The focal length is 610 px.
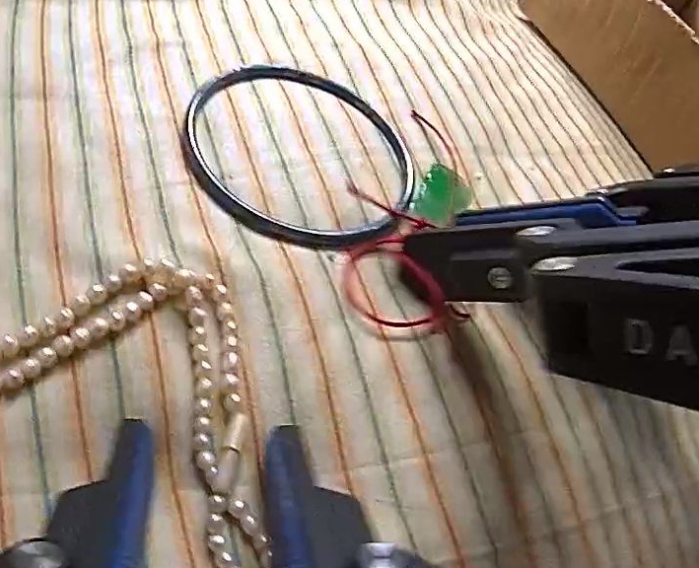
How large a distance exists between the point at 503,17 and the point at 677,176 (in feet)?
0.58

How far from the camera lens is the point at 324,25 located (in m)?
0.22

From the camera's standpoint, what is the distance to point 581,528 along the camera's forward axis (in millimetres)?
138

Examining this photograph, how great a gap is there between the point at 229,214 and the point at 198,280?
0.077 feet

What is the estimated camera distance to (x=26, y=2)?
172 mm

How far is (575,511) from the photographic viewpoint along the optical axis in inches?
5.52

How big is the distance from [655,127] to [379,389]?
7.31 inches

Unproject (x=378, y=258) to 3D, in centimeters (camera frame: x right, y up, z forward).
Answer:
(0.8, 0.7, 16.1)

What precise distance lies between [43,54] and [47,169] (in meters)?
0.05

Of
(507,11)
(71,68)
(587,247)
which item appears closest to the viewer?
(587,247)

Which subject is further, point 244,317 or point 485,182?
point 485,182

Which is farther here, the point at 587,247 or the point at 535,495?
the point at 535,495

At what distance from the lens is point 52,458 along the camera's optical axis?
0.340 feet

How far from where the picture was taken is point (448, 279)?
0.15 metres

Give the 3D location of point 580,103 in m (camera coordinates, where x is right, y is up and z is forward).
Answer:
(0.108, 0.080, 0.255)

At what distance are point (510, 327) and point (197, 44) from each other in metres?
0.13

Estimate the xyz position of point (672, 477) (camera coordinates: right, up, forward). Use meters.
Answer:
(0.101, -0.056, 0.159)

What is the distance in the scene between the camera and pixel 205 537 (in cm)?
10.7

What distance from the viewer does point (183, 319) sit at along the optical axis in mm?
131

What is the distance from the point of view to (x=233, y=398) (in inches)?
4.90

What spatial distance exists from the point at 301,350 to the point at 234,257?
28 mm

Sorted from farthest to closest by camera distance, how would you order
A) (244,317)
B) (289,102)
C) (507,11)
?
(507,11), (289,102), (244,317)
